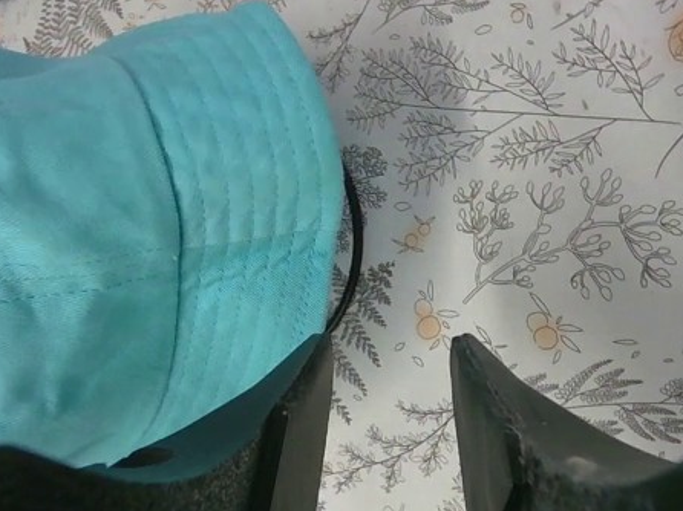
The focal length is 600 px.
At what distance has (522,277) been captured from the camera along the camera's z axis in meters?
0.26

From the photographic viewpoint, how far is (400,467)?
30.0cm

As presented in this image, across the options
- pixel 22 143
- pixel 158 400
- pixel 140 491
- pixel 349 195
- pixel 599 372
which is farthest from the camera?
pixel 349 195

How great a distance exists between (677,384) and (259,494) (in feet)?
0.68

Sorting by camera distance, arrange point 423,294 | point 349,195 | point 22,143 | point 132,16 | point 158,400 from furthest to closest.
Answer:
point 132,16
point 349,195
point 423,294
point 158,400
point 22,143

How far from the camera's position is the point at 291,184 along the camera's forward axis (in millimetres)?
179

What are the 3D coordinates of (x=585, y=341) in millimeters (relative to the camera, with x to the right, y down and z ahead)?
(104, 37, 246)

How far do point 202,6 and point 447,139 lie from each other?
7.61 inches

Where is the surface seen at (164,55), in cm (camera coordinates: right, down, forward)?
(-5.1, -5.8, 18.0)

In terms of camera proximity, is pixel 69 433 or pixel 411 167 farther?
pixel 411 167

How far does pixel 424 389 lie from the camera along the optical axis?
0.29 m

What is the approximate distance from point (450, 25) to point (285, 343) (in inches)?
6.89

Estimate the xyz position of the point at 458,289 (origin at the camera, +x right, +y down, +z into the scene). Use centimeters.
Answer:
(5.6, 1.6, 28.1)

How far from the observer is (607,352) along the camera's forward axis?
24.1cm

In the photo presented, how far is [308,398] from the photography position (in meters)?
0.11

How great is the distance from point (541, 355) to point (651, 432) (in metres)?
0.05

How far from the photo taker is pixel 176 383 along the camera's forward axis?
0.687 ft

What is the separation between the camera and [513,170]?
0.27m

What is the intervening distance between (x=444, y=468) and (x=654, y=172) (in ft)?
0.55

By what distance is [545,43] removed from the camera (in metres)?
0.26

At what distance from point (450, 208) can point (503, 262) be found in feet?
0.12

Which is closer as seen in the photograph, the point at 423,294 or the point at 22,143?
the point at 22,143

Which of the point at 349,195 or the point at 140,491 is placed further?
the point at 349,195
